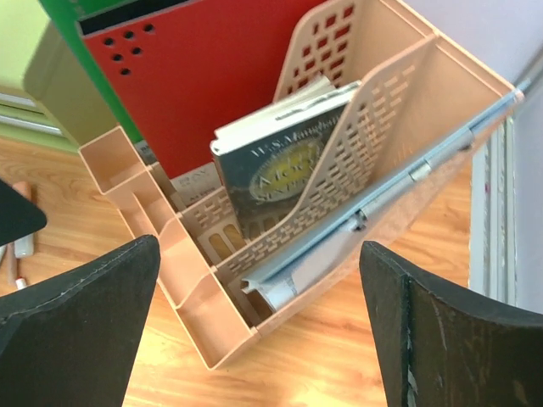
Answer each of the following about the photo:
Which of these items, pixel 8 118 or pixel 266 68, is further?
pixel 8 118

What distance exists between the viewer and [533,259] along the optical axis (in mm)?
484

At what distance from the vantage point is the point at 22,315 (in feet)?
0.23

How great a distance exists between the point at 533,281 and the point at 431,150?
1.272 ft

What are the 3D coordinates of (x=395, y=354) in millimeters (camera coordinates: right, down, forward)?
(35, 42, 102)

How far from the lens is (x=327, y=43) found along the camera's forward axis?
34.6 centimetres

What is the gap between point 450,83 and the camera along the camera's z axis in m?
0.30

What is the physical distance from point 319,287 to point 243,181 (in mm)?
151

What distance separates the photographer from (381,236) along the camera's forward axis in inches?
15.66

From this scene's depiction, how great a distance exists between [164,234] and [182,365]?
0.536ft

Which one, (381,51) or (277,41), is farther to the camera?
(381,51)

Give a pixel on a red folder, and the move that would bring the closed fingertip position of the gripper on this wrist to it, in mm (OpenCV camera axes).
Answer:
[196,76], offset (-60, -129, 170)

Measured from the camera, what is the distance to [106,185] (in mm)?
509

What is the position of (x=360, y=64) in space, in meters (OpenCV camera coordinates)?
(0.094, -0.147, 0.382)

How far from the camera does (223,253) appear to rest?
1.648 feet

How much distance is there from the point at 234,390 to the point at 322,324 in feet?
0.43

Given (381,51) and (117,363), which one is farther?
(381,51)

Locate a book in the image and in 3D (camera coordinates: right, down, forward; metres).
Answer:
(277, 165), at (0.005, -0.038, 0.362)

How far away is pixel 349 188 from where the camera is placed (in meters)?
0.46
